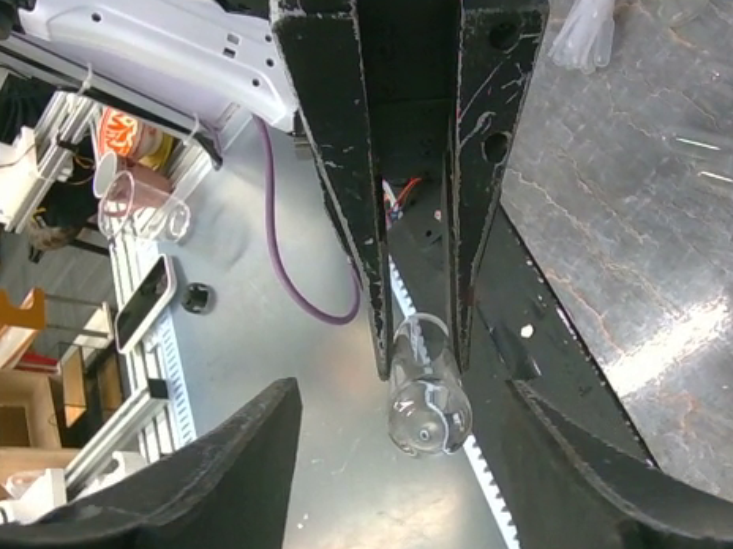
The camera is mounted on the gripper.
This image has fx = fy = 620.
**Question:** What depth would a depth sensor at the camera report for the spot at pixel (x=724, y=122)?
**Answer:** 41.1 cm

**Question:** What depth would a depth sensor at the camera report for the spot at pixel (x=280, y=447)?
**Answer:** 12.7 cm

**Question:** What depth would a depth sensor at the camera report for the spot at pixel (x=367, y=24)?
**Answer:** 15.9 cm

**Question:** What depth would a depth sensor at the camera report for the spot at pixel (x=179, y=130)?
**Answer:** 84.4 cm

